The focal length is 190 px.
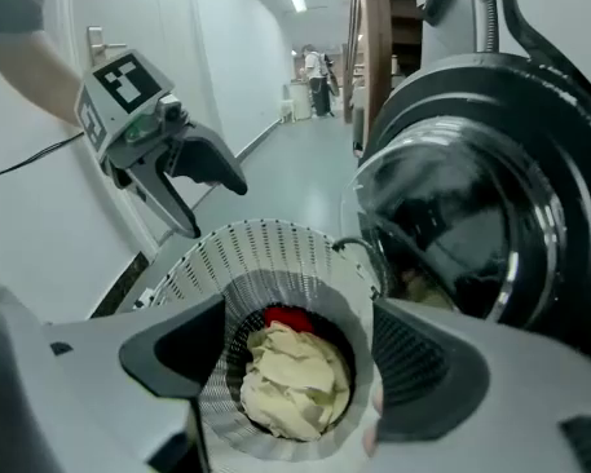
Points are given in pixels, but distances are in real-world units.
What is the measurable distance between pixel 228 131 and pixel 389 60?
151.4cm

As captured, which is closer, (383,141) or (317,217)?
(383,141)

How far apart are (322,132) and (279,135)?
66.5 cm

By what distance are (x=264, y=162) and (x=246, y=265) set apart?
169.4cm

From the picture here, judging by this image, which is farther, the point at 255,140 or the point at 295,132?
the point at 295,132

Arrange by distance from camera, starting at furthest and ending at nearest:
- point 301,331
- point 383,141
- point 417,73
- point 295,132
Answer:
point 295,132 → point 301,331 → point 383,141 → point 417,73

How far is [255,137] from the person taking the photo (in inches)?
89.64

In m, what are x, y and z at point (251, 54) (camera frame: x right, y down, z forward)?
(-0.584, -2.302, 1.810)

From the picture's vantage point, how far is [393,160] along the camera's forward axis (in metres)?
0.218

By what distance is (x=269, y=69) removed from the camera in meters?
2.399

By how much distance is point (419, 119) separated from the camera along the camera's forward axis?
197mm

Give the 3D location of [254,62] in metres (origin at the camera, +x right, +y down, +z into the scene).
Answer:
(-0.563, -2.260, 1.913)

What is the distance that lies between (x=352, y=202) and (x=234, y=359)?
1.665 feet

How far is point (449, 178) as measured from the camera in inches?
6.16

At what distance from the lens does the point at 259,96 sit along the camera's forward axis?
7.318 ft

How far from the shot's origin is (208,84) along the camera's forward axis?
1199mm

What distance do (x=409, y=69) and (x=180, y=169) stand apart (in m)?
1.854

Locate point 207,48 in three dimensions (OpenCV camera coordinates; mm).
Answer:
(-766, -1556, 1096)

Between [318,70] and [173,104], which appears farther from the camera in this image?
[318,70]

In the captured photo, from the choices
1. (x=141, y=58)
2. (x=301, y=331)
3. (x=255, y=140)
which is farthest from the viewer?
(x=255, y=140)

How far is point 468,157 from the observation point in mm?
130

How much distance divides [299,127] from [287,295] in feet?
10.222

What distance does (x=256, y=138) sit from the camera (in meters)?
2.325
